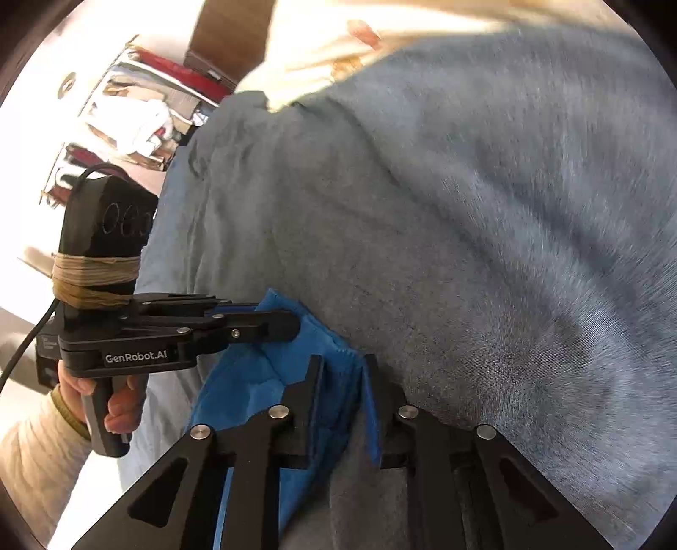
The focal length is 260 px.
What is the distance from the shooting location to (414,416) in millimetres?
69

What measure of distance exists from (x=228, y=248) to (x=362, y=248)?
0.497 feet

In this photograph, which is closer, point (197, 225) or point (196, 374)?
point (196, 374)

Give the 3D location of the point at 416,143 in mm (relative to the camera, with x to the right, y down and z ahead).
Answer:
(29, -56, 87)

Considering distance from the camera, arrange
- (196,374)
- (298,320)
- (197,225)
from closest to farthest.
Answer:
1. (298,320)
2. (196,374)
3. (197,225)

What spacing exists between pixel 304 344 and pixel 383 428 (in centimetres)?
6.6

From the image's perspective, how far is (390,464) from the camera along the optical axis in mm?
60

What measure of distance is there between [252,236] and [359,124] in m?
0.12

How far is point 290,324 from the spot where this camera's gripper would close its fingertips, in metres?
0.03

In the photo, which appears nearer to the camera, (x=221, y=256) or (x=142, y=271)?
(x=221, y=256)

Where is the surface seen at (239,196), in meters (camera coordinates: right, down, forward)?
(-0.103, -0.095, 0.242)

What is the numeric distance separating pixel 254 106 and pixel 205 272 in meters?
0.23

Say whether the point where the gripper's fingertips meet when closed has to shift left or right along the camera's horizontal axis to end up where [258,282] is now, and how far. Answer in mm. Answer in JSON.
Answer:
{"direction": "left", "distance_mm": 55}

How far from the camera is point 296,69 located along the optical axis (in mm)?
199

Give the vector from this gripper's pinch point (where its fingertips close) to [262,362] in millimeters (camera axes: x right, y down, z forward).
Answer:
(-47, 5, 15)

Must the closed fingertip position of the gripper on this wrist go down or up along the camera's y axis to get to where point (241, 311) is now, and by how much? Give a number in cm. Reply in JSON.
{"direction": "up", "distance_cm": 2.4}

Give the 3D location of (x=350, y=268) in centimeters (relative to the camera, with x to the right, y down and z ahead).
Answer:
(0.4, -1.0, 11.3)

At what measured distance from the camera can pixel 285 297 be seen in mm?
139

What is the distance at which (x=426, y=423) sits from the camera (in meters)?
0.07

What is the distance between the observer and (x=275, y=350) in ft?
0.47

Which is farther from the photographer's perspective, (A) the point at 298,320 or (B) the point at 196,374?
(B) the point at 196,374

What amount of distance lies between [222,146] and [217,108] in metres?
0.13

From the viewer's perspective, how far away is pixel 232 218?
0.23 metres

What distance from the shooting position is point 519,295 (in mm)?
61

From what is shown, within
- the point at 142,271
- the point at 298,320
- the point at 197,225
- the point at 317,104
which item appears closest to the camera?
the point at 298,320

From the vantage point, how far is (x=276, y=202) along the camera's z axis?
0.16 m

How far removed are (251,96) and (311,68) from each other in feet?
0.50
